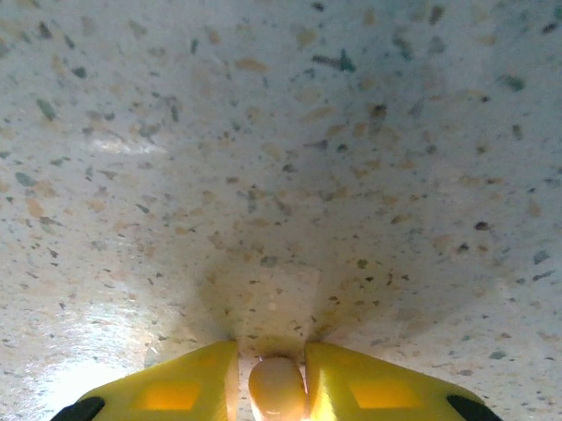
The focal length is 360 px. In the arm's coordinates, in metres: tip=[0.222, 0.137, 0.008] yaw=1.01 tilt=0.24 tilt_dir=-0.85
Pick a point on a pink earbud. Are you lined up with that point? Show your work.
Pink earbud: pixel (277, 392)
Spot straight below the gripper: (272, 359)
Gap right in the picture ≈ 0.002 m
Gap up in the picture ≈ 0.001 m
Picture right, in the arm's axes = (cos(yaw), sin(yaw)) = (cos(1.01), sin(1.01)) = (0.532, 0.847)
Picture up, in the arm's axes = (-sin(yaw), cos(yaw)) = (-0.847, 0.532)
Move = gap right × picture right + gap up × picture up = 0.002 × (0.532, 0.847) + 0.001 × (-0.847, 0.532) = (0.000, 0.002) m
New position = tip + move = (0.222, 0.137) + (0.000, 0.002) = (0.222, 0.139) m
Length of the move = √(0.000² + 0.002²) = 0.002 m
Lined up (within 0.02 m)? 0.002 < 0.02, so yes
